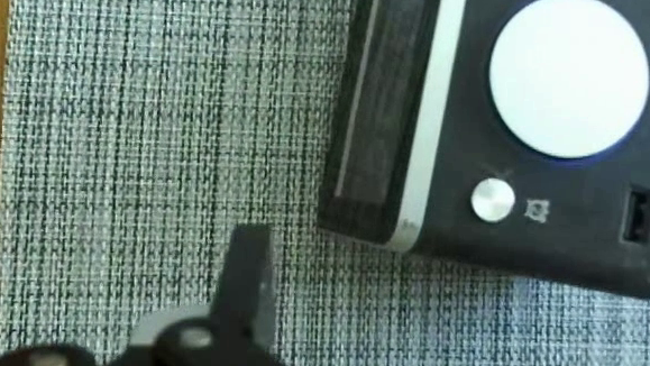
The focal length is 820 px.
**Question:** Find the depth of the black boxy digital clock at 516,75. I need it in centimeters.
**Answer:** 19.8cm

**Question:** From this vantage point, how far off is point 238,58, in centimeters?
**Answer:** 26.2cm

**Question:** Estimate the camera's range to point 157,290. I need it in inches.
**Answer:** 10.2in

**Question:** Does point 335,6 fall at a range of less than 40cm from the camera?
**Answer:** Yes

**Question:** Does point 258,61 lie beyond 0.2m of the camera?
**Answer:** Yes

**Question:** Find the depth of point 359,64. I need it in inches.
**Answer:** 9.8in

